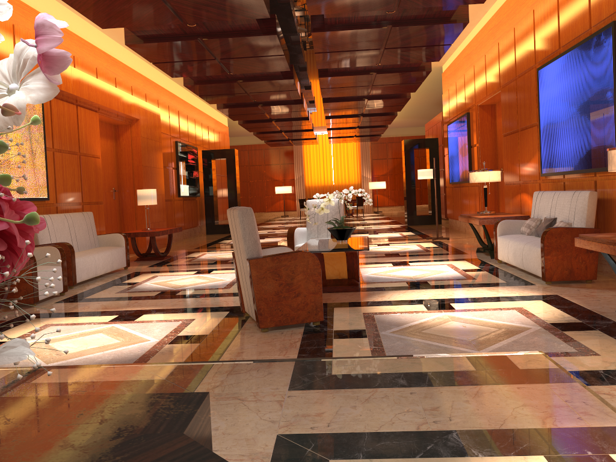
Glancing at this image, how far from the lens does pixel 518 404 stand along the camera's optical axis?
0.70 meters

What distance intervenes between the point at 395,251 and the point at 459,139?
3.98 metres

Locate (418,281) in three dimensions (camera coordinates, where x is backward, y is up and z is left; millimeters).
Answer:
(-5986, -810, -1246)

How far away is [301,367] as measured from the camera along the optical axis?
892 millimetres

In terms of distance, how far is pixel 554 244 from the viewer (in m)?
5.37

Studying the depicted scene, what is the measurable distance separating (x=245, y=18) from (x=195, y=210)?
30.5 feet

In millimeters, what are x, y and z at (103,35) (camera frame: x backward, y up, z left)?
(-9767, 3186, 3753)

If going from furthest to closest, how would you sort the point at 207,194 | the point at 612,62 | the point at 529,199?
the point at 207,194, the point at 529,199, the point at 612,62

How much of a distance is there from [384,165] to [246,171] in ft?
23.0

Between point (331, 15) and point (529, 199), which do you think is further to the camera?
point (529, 199)

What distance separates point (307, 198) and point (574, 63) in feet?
70.0

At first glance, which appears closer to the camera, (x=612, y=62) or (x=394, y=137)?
(x=612, y=62)

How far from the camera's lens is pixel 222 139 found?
19474mm

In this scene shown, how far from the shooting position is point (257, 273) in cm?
400

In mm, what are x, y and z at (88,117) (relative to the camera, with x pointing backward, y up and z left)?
(-8931, 1553, 3674)

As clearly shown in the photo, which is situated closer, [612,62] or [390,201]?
[612,62]

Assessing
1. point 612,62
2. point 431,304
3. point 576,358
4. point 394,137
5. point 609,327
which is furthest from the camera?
point 394,137

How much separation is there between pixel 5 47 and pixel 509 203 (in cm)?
765

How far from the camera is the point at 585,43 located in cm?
578

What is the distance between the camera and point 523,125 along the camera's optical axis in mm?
7950

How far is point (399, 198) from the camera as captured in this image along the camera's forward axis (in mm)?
26910

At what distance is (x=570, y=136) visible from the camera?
6251 mm

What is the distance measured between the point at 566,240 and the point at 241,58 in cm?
560
